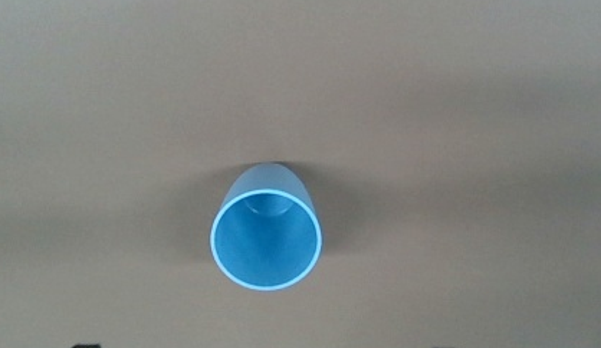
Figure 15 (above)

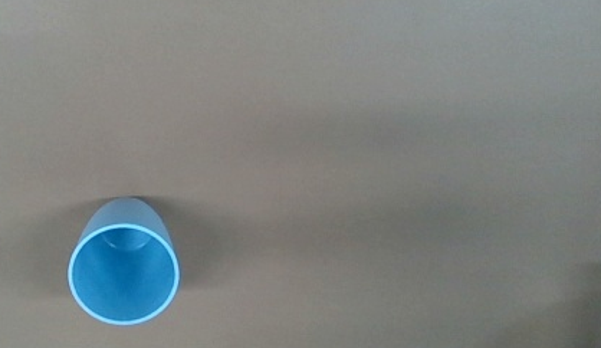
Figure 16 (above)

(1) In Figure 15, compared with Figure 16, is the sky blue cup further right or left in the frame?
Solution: right
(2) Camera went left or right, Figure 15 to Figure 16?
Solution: right
